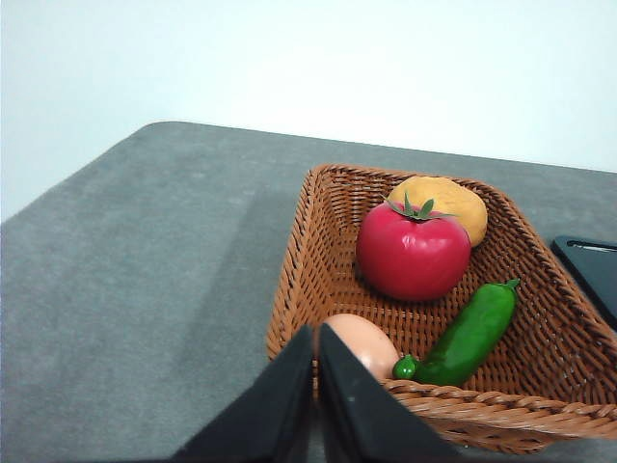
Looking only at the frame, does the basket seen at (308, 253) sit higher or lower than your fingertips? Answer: higher
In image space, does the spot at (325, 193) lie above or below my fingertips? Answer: above
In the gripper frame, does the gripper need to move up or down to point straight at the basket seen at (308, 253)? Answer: down
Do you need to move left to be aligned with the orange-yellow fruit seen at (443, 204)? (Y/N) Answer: N
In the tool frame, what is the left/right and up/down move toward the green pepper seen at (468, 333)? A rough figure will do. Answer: 10 centimetres to the right, 9 centimetres down
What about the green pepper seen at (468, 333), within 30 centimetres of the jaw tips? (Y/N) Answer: Y
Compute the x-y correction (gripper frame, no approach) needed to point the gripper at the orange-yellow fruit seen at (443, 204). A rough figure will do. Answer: 11 centimetres to the right, 4 centimetres down
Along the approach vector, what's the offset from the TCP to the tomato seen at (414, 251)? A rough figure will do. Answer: 18 centimetres
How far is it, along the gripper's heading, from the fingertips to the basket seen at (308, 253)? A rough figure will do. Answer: 18 centimetres
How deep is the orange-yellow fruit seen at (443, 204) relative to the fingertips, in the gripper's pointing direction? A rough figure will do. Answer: 26 centimetres
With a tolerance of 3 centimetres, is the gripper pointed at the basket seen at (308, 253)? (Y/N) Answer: N
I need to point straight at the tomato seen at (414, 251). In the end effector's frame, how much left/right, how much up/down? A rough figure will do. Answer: 7 centimetres to the right, 5 centimetres down
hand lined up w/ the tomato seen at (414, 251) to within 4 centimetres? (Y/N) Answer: N
